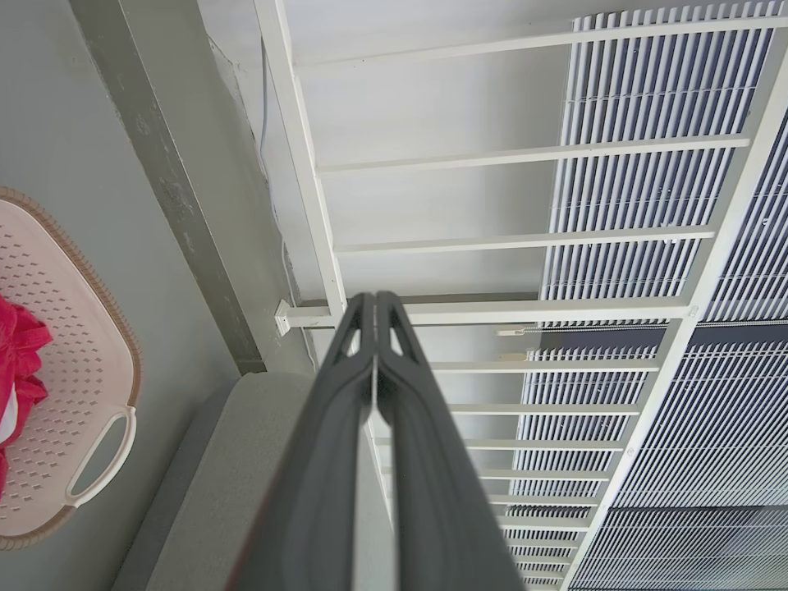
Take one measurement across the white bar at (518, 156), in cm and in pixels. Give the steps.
Real span ≈ 76.9 cm
Opposite edges: (317, 171), (749, 139)
Span in pixels = √((749 − 317)² + (171 − 139)²) = 433 px
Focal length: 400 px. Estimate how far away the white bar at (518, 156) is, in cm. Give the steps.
Depth = focal length × real span ÷ span in pixels = 400 × 76.9 ÷ 433 = 71.0 cm
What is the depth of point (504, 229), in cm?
107.9
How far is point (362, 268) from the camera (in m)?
1.162
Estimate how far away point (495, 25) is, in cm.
79.2
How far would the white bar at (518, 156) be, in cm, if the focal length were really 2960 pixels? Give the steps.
Depth = focal length × real span ÷ span in pixels = 2960 × 76.9 ÷ 433 = 525.7 cm
